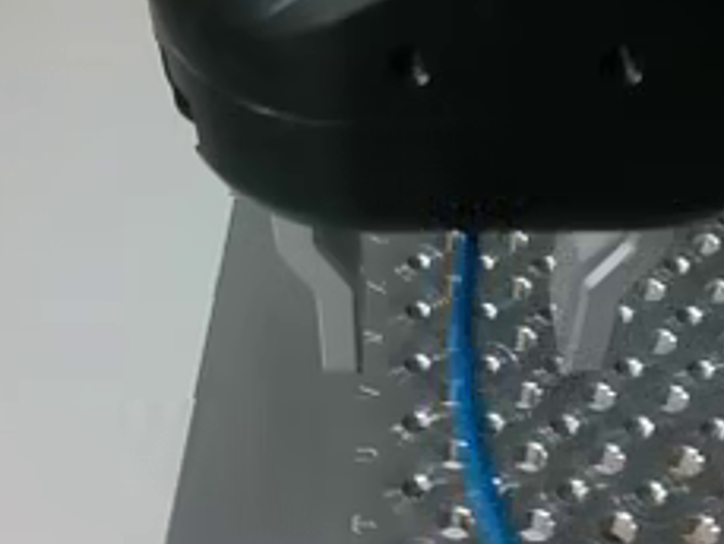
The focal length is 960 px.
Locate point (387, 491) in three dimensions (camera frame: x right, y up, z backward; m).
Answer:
(0.007, -0.057, -0.246)

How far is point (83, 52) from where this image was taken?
42.7cm

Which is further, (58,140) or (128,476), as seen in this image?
(58,140)

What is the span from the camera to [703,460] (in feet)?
0.813

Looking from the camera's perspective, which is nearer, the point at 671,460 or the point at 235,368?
the point at 671,460

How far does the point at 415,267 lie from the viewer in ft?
0.981

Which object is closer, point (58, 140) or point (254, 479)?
point (254, 479)

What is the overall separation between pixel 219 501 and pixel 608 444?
0.103m

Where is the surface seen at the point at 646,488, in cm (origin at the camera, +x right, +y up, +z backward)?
(7.3, -5.5, -24.2)

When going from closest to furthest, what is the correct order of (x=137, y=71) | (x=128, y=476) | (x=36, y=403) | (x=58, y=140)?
(x=128, y=476)
(x=36, y=403)
(x=58, y=140)
(x=137, y=71)

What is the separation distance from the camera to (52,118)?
15.47 inches

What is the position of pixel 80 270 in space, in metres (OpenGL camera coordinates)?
(-0.096, 0.000, -0.331)

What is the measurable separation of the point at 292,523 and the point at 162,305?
0.342ft

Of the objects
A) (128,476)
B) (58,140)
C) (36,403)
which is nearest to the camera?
(128,476)

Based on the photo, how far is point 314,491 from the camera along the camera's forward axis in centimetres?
24.7

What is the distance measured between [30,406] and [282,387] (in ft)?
0.271

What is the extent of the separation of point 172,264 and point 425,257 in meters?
0.089

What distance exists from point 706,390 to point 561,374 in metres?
0.040

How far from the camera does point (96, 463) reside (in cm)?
27.9

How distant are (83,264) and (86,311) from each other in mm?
22

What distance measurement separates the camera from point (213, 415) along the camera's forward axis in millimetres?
265

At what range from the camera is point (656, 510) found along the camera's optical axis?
23.9 centimetres

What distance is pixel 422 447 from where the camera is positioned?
254 mm
